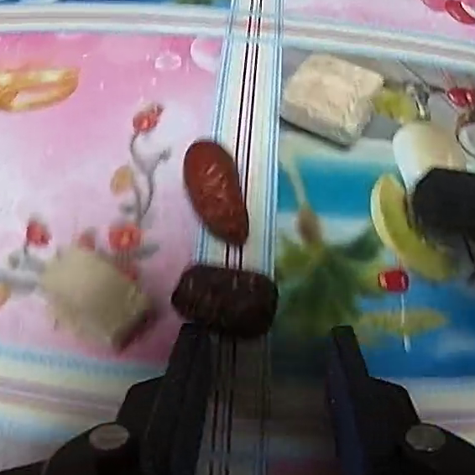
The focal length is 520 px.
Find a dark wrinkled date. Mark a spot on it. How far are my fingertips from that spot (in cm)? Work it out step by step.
Where the fingertips would meet: pixel (267, 341), depth ≈ 13.1 cm
Dark wrinkled date: pixel (237, 303), depth ≈ 12.5 cm
Forward = object depth − fingertip depth = 12.5 − 13.1 = -0.6 cm
Right of the fingertips ≈ -0.7 cm
Down from the fingertips ≈ -1.1 cm
Straight-line distance = √(forward² + right² + down²) = √((-0.6)² + (-0.7)² + (-1.1)²) = 1.4 cm
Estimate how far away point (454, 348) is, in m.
0.137
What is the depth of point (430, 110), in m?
0.188
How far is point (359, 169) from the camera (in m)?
0.168
